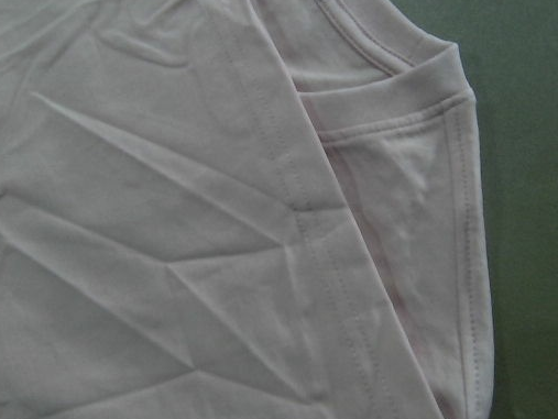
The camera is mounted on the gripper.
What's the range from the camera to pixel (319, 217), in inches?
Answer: I'd estimate 7.5 inches.
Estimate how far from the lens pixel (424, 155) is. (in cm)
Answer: 18.8 centimeters, roughly.
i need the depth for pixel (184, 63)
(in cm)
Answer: The depth is 21.4 centimeters.
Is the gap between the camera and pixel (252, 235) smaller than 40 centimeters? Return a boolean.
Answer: True
